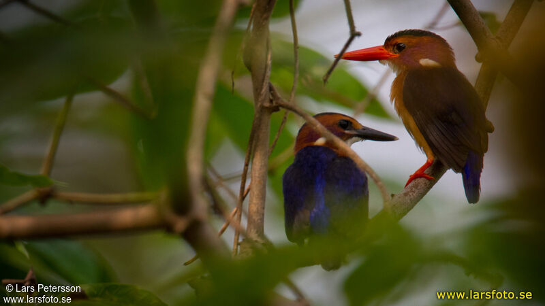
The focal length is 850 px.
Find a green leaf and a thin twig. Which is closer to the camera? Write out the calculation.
Green leaf: pixel (314, 76), depth ≈ 39.3 cm
Thin twig: pixel (243, 187), depth ≈ 31.9 cm
Depths: 31.9 < 39.3
Closer: thin twig
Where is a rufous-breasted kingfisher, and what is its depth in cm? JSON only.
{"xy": [434, 103], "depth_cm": 42.3}
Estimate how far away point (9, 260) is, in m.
0.33
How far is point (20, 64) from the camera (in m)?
0.19
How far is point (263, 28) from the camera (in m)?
0.32
